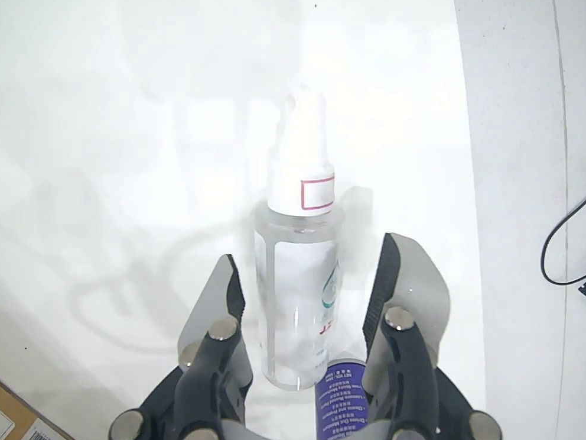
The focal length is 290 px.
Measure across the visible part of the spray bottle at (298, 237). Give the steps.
Actual size ≈ 13.5 cm
Endpoints: (298, 90), (298, 389)
Size in the image = 389 − 90 = 299 px
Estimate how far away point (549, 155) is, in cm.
68.1
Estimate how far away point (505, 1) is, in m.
0.53
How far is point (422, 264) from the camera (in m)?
0.10
